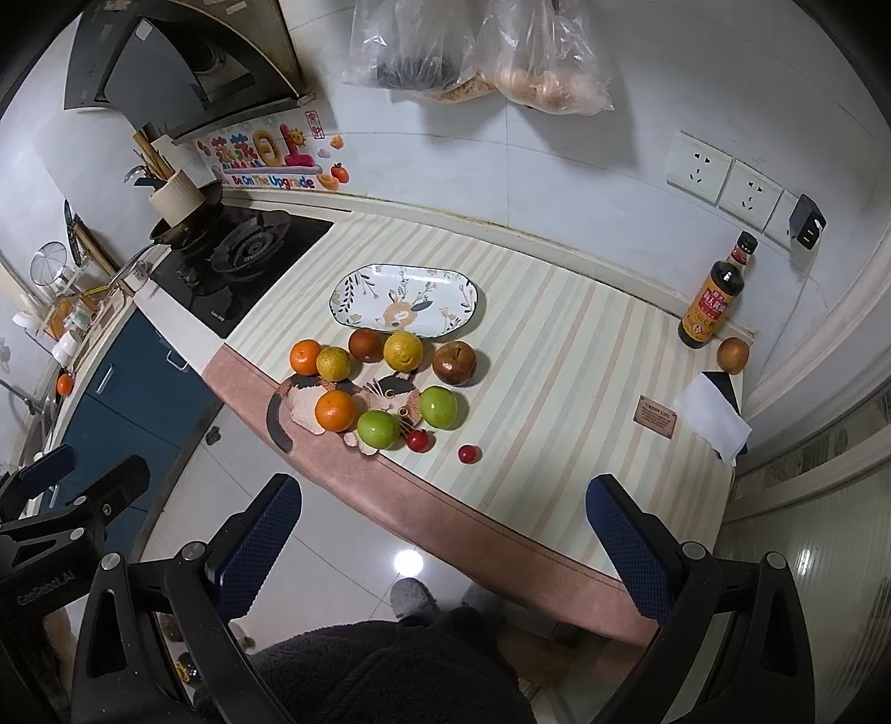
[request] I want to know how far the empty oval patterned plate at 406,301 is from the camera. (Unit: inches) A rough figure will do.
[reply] 24 in
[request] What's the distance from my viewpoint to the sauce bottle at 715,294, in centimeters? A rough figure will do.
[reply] 40 cm
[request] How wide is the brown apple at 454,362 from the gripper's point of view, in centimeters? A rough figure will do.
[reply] 7 cm
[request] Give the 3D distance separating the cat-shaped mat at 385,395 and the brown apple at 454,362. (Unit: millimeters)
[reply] 128 mm
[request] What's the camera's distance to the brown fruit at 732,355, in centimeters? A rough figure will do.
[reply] 45 cm
